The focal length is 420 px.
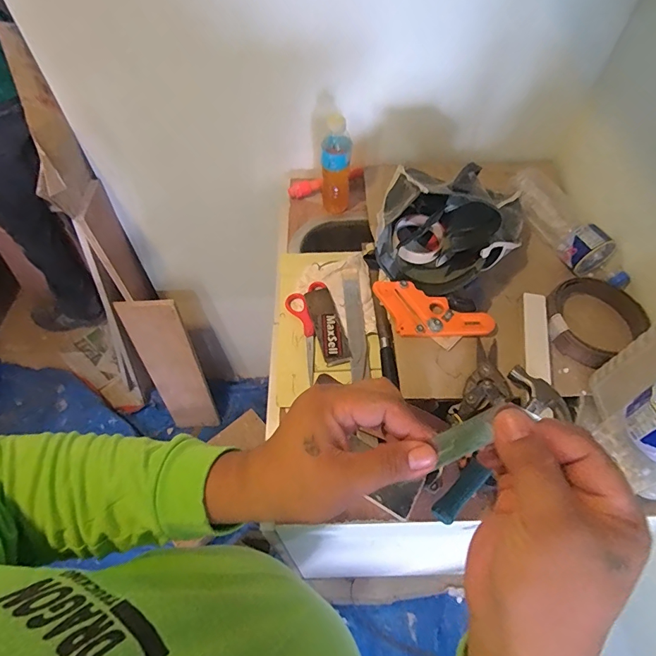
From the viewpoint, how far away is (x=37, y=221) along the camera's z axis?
4.487 ft

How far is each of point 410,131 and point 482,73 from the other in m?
0.156

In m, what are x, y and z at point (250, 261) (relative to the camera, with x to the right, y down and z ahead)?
(-0.221, -0.189, 1.182)

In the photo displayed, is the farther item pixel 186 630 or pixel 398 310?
pixel 398 310

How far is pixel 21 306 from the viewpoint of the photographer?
176.5 cm

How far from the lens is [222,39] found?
2.732ft

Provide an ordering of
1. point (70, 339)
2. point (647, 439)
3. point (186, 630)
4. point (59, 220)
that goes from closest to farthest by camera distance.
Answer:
1. point (186, 630)
2. point (647, 439)
3. point (59, 220)
4. point (70, 339)

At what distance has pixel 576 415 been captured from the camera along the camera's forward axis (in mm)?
600

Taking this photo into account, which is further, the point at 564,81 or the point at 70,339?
the point at 70,339

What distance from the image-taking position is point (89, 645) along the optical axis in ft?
0.629

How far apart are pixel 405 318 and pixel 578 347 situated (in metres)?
0.258

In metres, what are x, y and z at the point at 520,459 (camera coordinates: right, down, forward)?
(0.101, 0.069, 0.219)

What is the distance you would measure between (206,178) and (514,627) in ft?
3.431

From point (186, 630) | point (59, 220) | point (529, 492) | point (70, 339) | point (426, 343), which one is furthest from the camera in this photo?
point (70, 339)

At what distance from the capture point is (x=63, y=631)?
0.190 m

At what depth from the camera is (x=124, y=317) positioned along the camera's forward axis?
110.8 cm

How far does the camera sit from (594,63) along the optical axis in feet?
2.373

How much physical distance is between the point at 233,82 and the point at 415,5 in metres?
0.415

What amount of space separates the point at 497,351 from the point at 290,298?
336mm

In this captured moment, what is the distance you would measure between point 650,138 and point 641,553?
76.2cm

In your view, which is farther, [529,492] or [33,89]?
[33,89]

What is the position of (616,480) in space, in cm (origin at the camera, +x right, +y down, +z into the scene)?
(15.0, 8.0, 21.8)

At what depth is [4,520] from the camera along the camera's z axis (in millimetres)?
287
